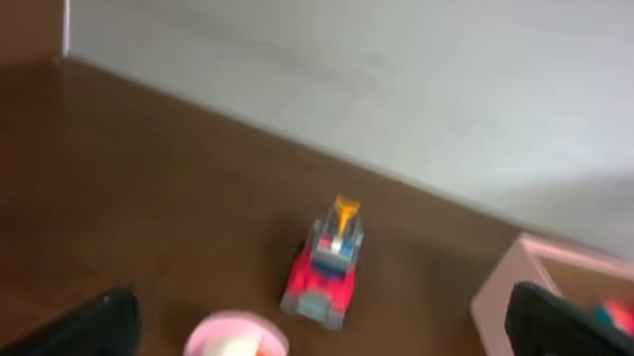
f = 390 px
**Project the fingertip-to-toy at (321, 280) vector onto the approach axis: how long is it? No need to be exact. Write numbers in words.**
seven inches

